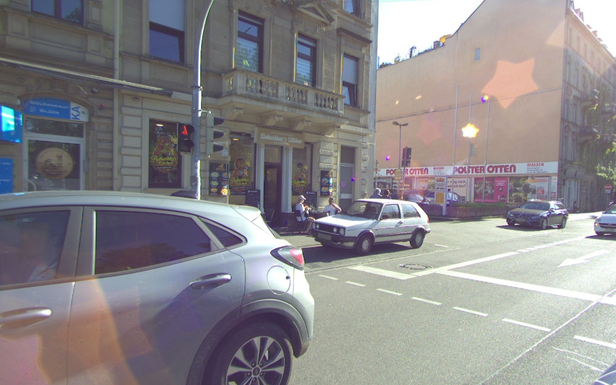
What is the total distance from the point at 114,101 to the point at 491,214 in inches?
892

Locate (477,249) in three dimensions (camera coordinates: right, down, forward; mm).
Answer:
(5094, 1642, 10952)

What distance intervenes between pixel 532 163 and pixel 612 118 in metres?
18.9

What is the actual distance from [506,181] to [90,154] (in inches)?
1474

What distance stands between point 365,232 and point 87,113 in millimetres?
7677

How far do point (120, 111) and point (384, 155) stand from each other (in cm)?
4432

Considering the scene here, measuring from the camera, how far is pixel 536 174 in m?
32.1

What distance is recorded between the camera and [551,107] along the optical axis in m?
33.6

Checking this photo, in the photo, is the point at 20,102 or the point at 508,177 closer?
the point at 20,102

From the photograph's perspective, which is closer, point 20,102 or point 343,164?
point 20,102

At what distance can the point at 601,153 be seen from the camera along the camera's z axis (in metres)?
41.0

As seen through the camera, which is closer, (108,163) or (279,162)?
(108,163)

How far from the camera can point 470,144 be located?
4018cm

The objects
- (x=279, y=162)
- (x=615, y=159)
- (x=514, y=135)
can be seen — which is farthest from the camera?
(x=615, y=159)

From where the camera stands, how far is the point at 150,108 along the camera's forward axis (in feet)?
33.2

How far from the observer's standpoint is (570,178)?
3488cm

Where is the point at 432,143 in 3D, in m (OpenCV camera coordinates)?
(15.13, -5.67, 44.37)

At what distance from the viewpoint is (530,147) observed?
35.1 metres

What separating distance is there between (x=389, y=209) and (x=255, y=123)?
5.06m

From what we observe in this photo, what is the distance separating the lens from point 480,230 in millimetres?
16275

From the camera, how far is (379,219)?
393 inches

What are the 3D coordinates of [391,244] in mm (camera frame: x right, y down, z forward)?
(2542, 1532, 11152)

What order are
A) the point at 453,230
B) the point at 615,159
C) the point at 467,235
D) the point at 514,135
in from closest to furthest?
the point at 467,235
the point at 453,230
the point at 514,135
the point at 615,159
